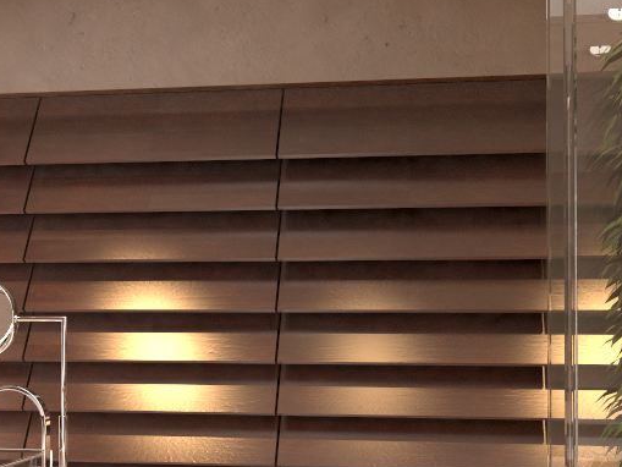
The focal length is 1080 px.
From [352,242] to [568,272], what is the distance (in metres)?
2.08

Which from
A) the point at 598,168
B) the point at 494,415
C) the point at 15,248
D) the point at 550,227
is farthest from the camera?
the point at 15,248

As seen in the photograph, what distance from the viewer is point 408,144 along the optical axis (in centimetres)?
398

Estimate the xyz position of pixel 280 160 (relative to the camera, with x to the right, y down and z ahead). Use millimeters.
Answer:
(-118, -275, 4141)

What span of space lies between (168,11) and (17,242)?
106 centimetres

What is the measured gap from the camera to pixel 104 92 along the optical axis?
4.26 m

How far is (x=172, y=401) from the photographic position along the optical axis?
401 cm

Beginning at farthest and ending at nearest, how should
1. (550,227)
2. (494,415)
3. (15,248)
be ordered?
(15,248)
(494,415)
(550,227)

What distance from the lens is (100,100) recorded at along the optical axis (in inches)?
168

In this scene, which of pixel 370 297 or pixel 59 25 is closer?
pixel 370 297

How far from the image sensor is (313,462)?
391 centimetres

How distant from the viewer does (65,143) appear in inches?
164

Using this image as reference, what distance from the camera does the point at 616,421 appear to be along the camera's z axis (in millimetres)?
1902

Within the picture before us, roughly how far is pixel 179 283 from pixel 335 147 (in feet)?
2.55

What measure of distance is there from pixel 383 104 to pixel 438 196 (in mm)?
422

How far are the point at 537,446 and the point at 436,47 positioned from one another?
1494 millimetres

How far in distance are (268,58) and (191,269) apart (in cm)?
85

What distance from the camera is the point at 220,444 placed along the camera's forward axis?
399 cm

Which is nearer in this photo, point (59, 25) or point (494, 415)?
point (494, 415)

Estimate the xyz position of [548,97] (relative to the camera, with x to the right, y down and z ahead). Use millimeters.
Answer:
(487, -279, 2280)

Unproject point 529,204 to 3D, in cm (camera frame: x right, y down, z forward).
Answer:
(77, -10, 390)

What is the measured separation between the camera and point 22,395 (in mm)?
4096

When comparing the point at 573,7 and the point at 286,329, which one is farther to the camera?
the point at 286,329
